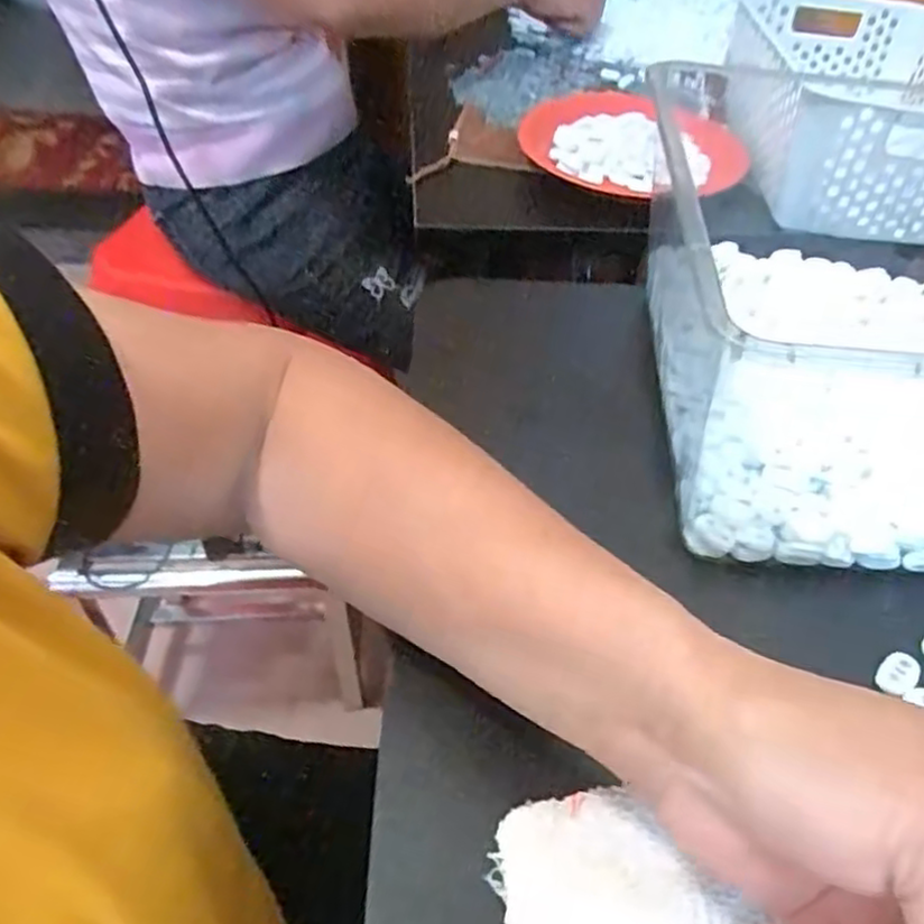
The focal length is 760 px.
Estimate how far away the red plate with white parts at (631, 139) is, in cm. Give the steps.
Edge pixels: (521, 120), (745, 176)
Physical size: about 20.3 cm
Size in the image = sqrt((745 - 521)^2 + (176 - 120)^2) = 231 px
Distance from the camera = focal length * physical size / size in the image = 760 * 20.3 / 231 = 66.8 cm
